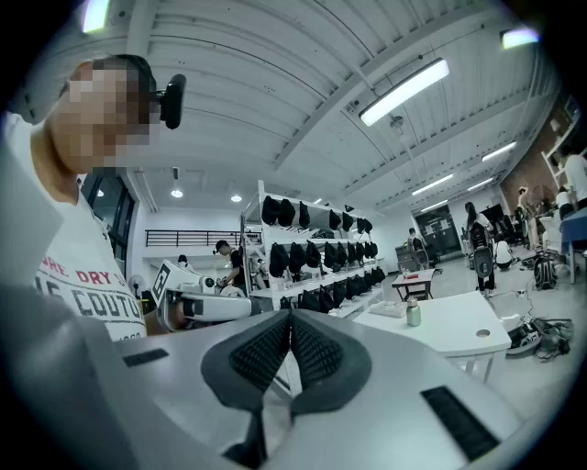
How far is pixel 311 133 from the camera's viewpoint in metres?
1.434

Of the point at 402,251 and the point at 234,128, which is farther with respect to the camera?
the point at 402,251

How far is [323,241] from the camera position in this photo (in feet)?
4.632

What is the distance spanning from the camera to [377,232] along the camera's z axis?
17.349 ft

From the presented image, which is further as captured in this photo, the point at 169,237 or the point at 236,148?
the point at 169,237

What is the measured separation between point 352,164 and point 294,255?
7.630ft

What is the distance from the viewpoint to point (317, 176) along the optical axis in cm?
262.4

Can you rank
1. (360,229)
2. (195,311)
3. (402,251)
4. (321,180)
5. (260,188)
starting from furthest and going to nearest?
(402,251) → (321,180) → (360,229) → (260,188) → (195,311)

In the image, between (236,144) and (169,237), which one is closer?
(236,144)

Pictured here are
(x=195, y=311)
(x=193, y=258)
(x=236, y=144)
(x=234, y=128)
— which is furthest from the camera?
(x=193, y=258)

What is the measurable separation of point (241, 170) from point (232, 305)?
240.5cm

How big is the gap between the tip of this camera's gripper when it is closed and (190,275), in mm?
175

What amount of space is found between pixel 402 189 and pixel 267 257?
4.682m

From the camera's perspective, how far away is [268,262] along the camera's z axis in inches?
39.01

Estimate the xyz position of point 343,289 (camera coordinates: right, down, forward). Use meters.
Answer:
(0.490, 0.486, 1.270)

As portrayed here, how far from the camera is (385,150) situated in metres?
1.997

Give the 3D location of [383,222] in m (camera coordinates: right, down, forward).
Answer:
(3.735, -0.715, 5.112)

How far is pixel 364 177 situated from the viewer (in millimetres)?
2751

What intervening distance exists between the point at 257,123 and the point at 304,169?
1.185 m

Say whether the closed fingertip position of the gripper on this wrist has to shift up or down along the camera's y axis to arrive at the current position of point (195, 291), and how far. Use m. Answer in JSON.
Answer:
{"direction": "down", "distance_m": 0.024}

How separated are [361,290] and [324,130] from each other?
7.055ft

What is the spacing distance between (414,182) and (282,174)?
3.805 m

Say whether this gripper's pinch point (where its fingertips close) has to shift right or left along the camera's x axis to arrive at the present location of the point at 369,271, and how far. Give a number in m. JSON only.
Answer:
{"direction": "right", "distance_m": 1.119}

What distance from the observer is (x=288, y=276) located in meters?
1.089

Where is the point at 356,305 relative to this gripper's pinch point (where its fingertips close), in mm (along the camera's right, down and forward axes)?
(745, 712, 1352)

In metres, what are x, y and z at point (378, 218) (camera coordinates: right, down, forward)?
(3.574, -0.883, 5.269)

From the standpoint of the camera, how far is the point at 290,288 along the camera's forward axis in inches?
41.65
